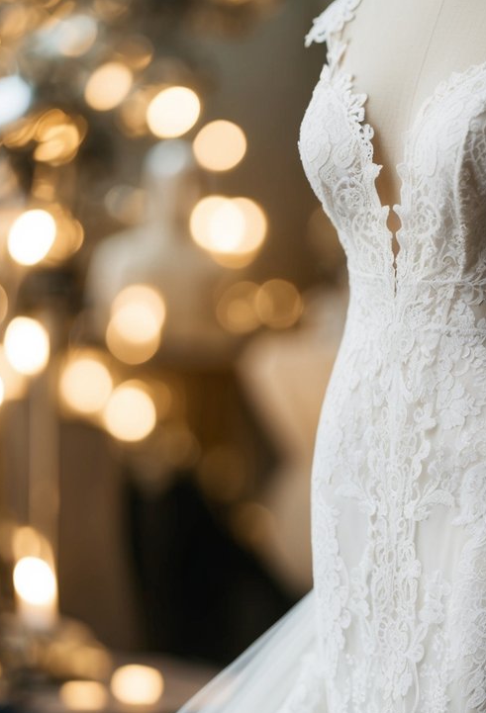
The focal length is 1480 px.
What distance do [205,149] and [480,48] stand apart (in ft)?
14.7

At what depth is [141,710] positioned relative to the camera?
158 inches

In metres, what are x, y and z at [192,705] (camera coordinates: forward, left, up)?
(2.65, 0.09, -0.62)

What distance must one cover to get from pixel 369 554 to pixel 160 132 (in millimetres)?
2987

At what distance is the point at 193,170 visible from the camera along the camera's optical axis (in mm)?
6398

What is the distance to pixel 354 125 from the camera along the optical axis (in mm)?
2264

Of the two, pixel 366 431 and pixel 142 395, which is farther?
pixel 142 395

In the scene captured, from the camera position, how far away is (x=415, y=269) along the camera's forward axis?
2203 mm

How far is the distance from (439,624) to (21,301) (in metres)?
2.73

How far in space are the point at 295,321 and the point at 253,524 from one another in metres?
1.15

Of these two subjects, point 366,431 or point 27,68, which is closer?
point 366,431

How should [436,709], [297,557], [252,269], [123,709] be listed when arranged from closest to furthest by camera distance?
[436,709] < [123,709] < [297,557] < [252,269]

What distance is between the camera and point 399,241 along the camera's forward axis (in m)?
2.22

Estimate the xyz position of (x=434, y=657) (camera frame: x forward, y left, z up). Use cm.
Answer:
(209, -27, -43)

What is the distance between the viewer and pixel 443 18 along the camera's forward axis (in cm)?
224

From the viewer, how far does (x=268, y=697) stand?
8.20 feet

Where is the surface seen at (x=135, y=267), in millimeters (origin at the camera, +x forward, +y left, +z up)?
(6146, 448, 370)

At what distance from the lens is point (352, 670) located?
2.27 m

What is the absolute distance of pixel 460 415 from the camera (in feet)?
6.93

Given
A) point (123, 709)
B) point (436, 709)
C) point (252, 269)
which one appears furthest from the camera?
point (252, 269)

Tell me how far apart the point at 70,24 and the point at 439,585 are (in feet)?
9.72

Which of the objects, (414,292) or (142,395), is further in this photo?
(142,395)

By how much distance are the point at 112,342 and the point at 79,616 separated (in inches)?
45.2
